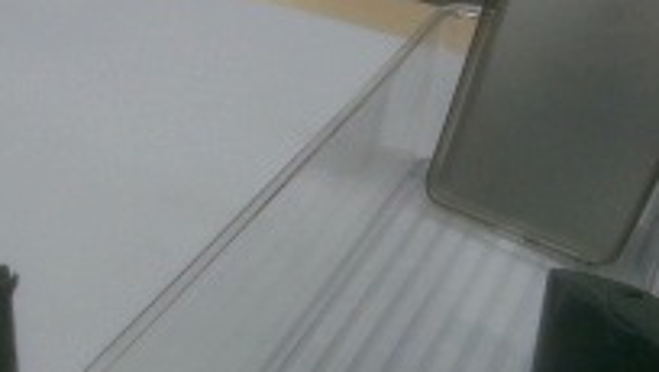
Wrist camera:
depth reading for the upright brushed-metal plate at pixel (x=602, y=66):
27.3 centimeters
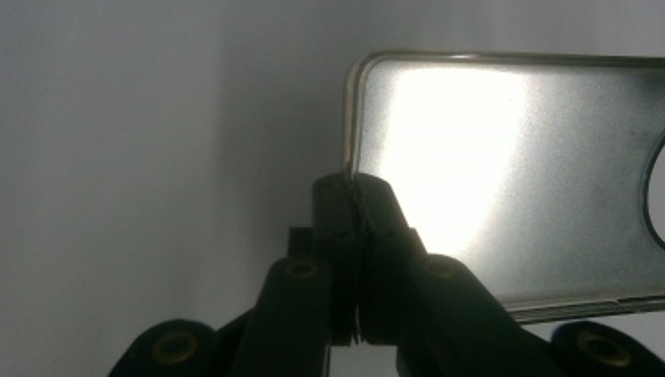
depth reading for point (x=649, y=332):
25.7 centimeters
